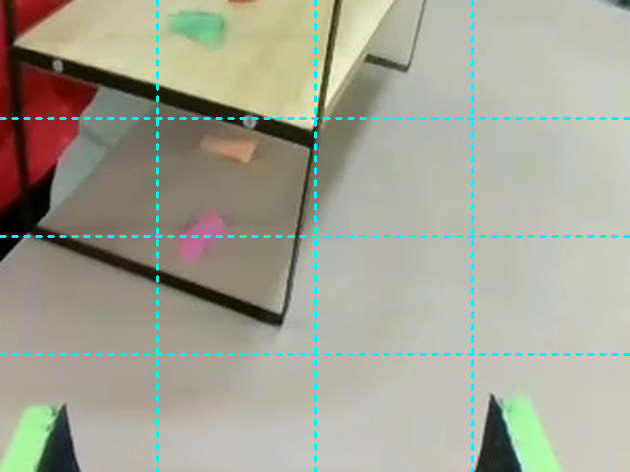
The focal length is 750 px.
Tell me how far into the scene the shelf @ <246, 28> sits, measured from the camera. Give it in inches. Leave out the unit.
19

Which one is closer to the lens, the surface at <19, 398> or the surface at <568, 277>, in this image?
surface at <19, 398>

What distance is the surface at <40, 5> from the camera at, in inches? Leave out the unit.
27

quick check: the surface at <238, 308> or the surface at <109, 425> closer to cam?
surface at <109, 425>

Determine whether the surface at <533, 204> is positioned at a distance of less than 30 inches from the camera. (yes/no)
yes

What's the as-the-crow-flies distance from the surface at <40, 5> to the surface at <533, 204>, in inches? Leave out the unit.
20

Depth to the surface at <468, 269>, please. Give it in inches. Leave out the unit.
23

